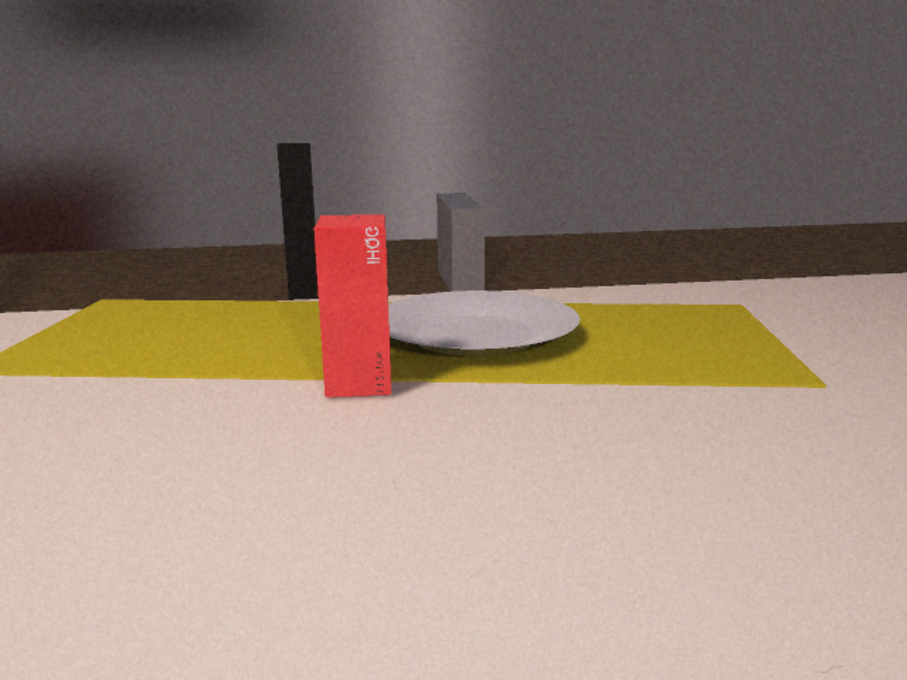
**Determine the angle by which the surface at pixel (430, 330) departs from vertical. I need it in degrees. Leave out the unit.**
89

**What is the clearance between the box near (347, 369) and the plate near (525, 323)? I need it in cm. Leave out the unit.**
1.9

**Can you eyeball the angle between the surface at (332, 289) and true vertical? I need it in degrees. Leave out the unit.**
0

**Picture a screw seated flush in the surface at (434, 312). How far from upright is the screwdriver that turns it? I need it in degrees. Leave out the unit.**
22

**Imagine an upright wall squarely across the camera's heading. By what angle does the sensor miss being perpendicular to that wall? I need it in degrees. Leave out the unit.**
72

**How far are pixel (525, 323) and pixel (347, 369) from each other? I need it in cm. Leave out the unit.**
21.0

